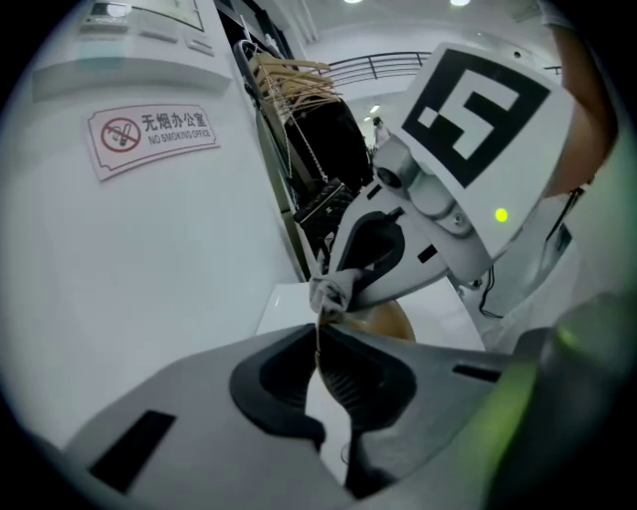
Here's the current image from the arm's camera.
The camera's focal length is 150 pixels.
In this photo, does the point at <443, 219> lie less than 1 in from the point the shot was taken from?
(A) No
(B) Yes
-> A
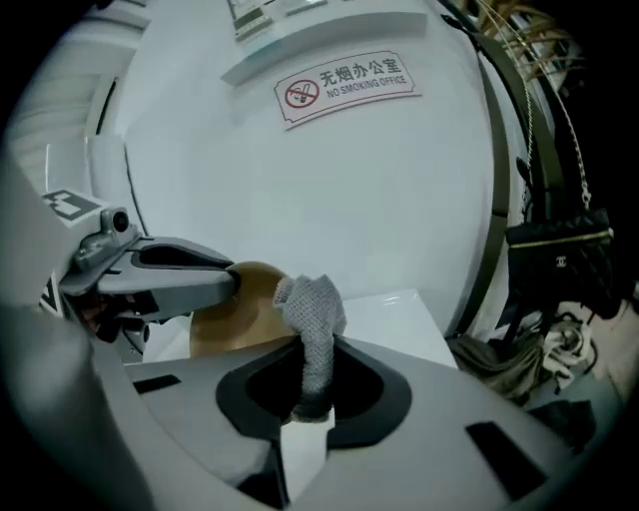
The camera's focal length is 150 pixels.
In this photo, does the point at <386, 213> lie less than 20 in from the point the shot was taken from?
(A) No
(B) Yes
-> B
